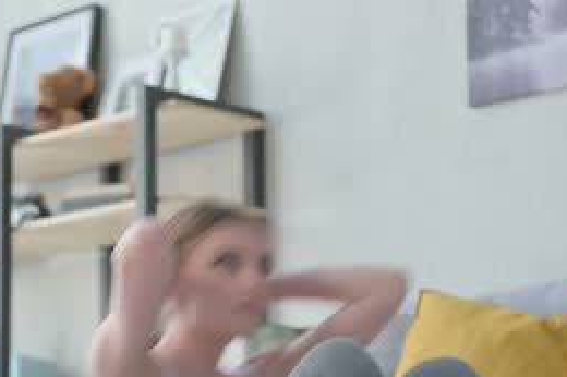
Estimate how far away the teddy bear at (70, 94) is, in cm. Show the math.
Endpoints: (65, 66), (65, 126)
True size ≈ 18.5 cm
Apparent size = 126 − 66 = 60 px
Focal length ≈ 1680 px
Distance from the camera = focal length × true size / apparent size = 1680 × 18.5 / 60 = 518.0 cm
